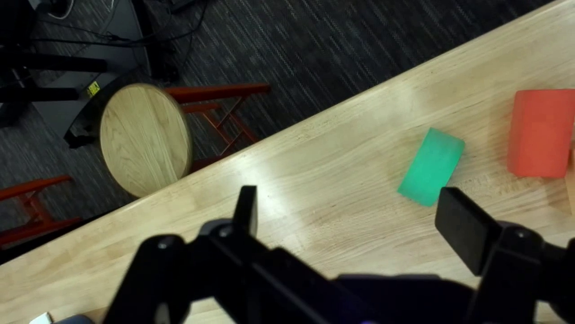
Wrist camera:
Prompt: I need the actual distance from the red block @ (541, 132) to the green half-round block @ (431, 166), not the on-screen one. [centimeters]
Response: Around 9.2cm

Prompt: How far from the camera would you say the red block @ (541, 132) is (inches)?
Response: Around 11.2in

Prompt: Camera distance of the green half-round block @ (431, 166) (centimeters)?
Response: Around 32.3cm

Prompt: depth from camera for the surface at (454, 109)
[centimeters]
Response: Around 34.1cm

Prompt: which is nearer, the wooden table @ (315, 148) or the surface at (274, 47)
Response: The wooden table @ (315, 148)

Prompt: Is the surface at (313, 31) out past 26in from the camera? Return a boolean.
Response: True

